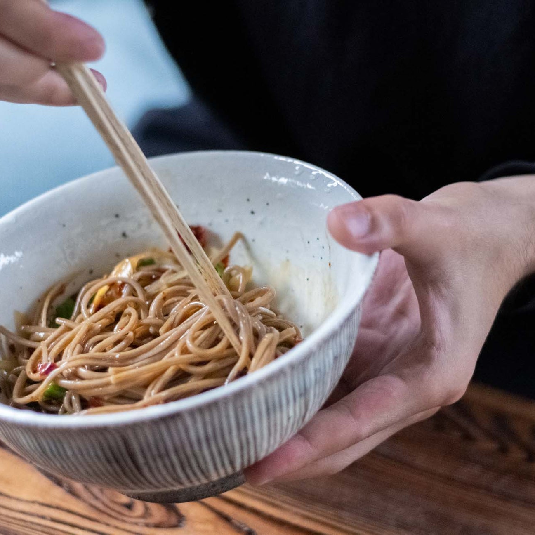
measured depth of the pair of chopsticks: 33.1 cm
